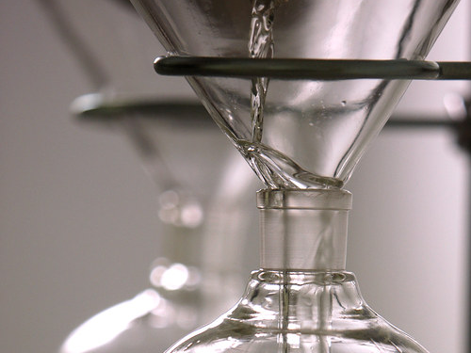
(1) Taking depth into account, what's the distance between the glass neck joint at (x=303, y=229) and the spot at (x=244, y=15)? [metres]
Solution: Around 0.08 m.
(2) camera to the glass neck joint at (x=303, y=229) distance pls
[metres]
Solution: It's 0.69 m away.
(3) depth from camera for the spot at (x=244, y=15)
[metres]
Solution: Roughly 0.67 m from the viewpoint.
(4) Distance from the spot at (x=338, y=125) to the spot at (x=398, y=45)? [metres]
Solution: About 0.04 m.
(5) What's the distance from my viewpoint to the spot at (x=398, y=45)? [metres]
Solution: About 0.69 m.
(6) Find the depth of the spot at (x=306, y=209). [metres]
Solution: It's roughly 0.68 m from the lens.
